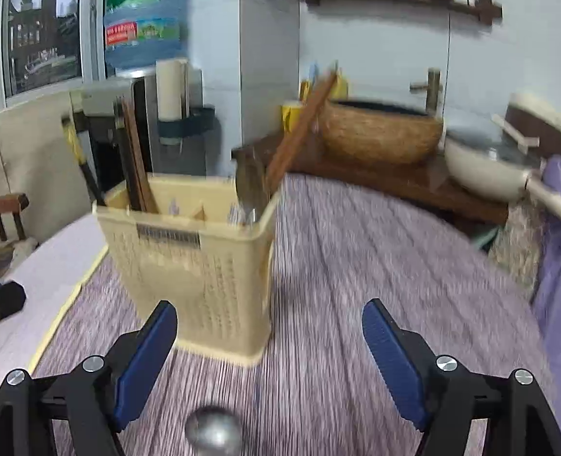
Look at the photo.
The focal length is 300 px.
Q1. Please report the distance between the lens and the spot at pixel (424,153).
A) 3.230 meters
B) 0.337 meters
C) 0.716 meters
D) 1.521 meters
A1. C) 0.716 meters

Q2. What's the z-distance of the spot at pixel (50,273) from the camera?
A) 0.222 meters
B) 0.144 meters
C) 0.343 meters
A2. C) 0.343 meters

Q3. Distance of the spot at pixel (407,173) from the lens?
A) 0.714 meters
B) 0.490 meters
A3. A) 0.714 meters

Q4. Is the camera closer to the spot at pixel (354,218) than to the spot at pixel (185,294)?
A) Yes
B) No
A4. B) No

